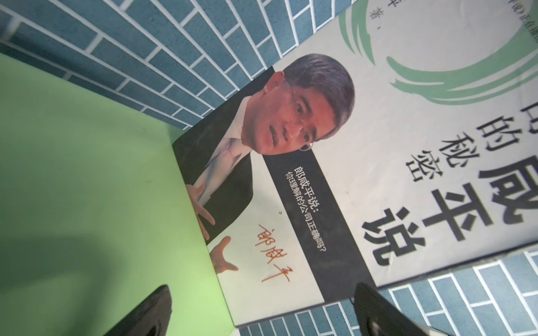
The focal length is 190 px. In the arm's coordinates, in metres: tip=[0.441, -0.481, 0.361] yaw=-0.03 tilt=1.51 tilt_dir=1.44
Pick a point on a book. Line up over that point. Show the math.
Book: pixel (359, 170)
Where the gripper would land: (164, 327)
Error right in the picture ~ 0.011 m
Error up in the picture ~ 0.061 m
Picture right, in the arm's axes = (cos(yaw), sin(yaw)) = (cos(-0.03), sin(-0.03)) = (1.000, -0.030)
Picture up, in the arm's axes = (-sin(yaw), cos(yaw)) = (0.030, 1.000)
Move = error right * picture right + error up * picture up = 0.011 * (1.000, -0.030) + 0.061 * (0.030, 1.000) = (0.013, 0.061) m
New position = tip + move = (0.441, -0.481) + (0.013, 0.061) = (0.454, -0.420) m
Length of the move = sqrt(0.013**2 + 0.061**2) = 0.062 m
Lined up to begin with (within 0.02 m)? 0.062 >= 0.02, so no
